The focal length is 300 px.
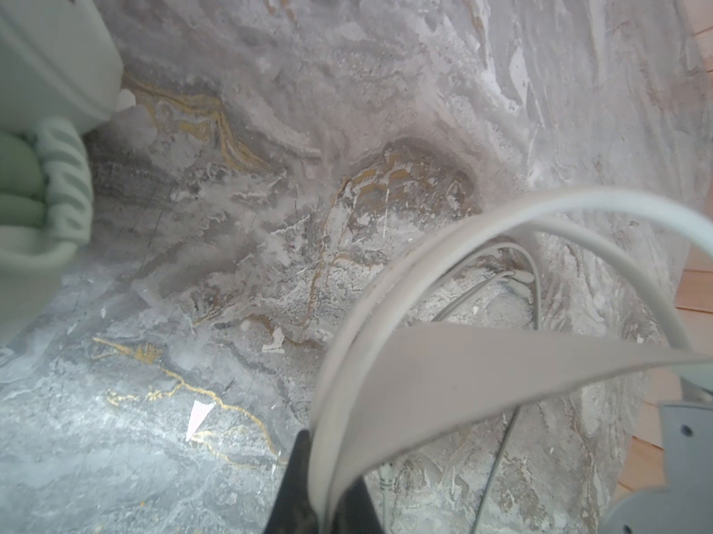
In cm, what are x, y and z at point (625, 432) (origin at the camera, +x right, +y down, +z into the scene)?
(34.3, 20.0, 42.6)

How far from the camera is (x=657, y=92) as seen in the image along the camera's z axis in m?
0.36

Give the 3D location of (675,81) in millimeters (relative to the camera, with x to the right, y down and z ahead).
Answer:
(343, -188, 378)

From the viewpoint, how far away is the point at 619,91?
316 millimetres

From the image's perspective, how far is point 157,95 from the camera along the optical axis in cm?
11.5

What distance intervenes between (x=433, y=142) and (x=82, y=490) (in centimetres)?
24.6

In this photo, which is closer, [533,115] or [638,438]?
[533,115]

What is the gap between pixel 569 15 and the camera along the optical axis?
0.26 m

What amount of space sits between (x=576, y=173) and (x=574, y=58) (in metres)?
0.09

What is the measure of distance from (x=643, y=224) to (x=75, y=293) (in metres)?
0.51

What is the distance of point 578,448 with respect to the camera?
1.170ft

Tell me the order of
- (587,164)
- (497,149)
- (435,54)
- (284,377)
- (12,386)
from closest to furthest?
(12,386) < (284,377) < (435,54) < (497,149) < (587,164)

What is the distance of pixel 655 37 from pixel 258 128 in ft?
1.38

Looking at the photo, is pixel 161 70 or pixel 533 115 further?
pixel 533 115

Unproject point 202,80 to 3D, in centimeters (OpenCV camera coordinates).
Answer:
(-6.7, -7.5, 12.4)

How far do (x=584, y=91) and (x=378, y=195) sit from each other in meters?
0.23

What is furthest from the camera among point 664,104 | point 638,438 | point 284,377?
point 638,438

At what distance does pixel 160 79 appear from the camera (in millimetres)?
116

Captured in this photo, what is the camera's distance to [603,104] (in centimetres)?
30.3

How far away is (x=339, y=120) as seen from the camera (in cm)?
16.1

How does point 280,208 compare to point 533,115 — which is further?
point 533,115

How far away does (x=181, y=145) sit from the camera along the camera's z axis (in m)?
0.12

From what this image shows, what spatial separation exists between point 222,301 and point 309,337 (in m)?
0.05
